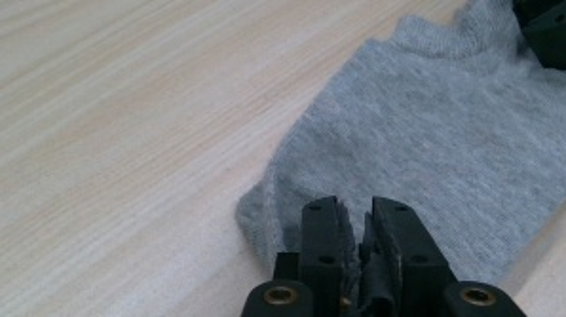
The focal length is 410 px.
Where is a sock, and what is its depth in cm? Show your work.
Pixel: (445, 128)
Edge pixels: (333, 79), (532, 237)
Span in pixels = √((532 - 333)² + (237 - 79)²) = 254 px
True span ≈ 9.0 cm
Depth = focal length · true span / span in pixels = 410 · 9.0 / 254 = 14.5 cm
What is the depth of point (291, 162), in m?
0.131
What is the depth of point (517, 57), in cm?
16.3
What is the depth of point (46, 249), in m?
0.129
